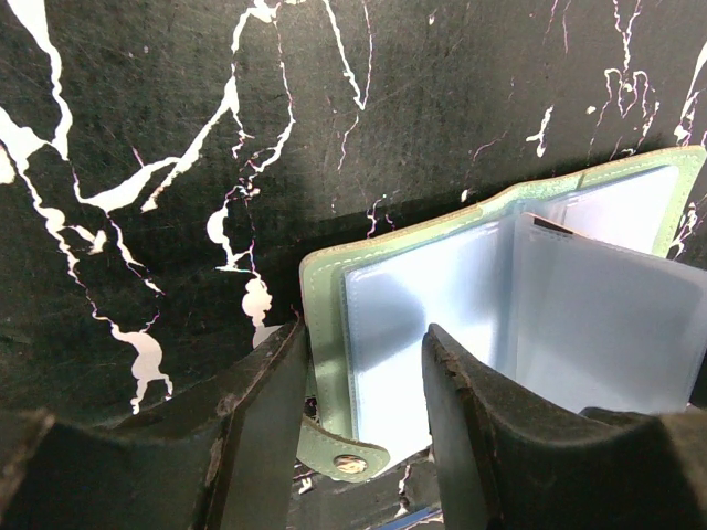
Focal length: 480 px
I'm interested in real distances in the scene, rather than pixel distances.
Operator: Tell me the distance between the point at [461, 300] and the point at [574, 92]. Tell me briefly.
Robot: Around 0.075 metres, point to point.
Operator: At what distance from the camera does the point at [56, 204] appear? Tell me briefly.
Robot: It's about 0.105 metres away.
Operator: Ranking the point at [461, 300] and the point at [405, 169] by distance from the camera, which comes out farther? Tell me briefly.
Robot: The point at [461, 300] lies farther out.
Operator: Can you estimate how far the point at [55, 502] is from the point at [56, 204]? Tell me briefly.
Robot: Somewhere around 0.086 metres.
